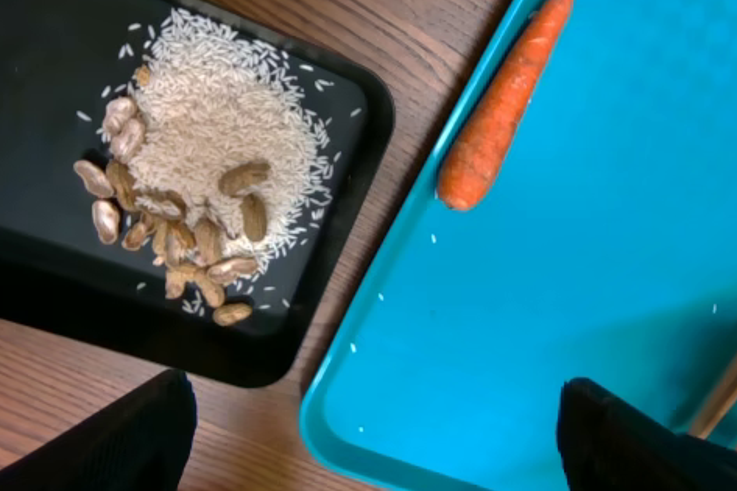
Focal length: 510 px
Quick question: the orange carrot or the black tray at (x=5, y=21), which is farther from the gripper's fingertips?
black tray

Judging by the photo, is the teal plastic serving tray at (x=686, y=183) left of the gripper fingertips or right of them?
right

To reach the teal plastic serving tray at (x=686, y=183) in this image, which way should the black tray at (x=5, y=21) go vertically?
down

